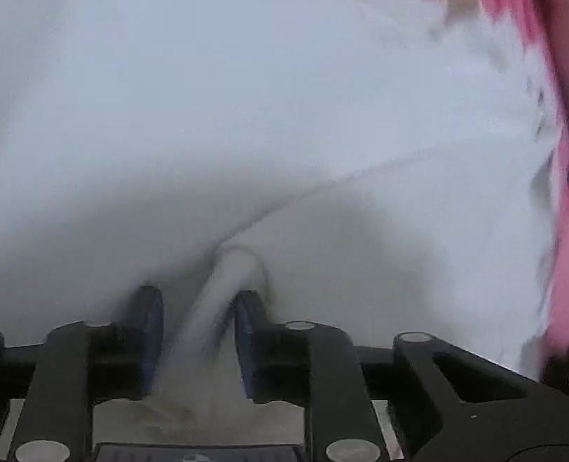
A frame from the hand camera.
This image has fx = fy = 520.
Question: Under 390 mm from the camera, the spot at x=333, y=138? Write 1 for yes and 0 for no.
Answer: 1

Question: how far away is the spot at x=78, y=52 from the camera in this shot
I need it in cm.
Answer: ~12.5 cm

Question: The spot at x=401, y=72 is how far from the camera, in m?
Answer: ~0.223 m

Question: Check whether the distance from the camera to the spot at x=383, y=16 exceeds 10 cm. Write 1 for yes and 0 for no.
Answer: 1

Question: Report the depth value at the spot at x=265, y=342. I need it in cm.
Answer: ~11.2 cm

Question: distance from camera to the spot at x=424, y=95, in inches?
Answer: ~9.3 in

